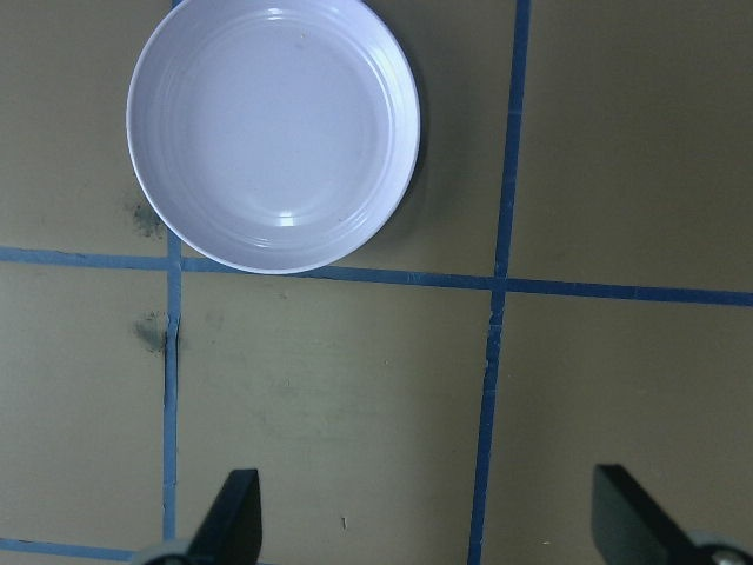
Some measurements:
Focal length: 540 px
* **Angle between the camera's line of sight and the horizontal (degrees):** 82
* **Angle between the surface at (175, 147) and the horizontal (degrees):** 24
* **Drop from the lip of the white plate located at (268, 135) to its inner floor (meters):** 0.021
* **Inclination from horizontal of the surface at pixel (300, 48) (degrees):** 2
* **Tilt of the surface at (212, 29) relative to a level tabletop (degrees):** 31
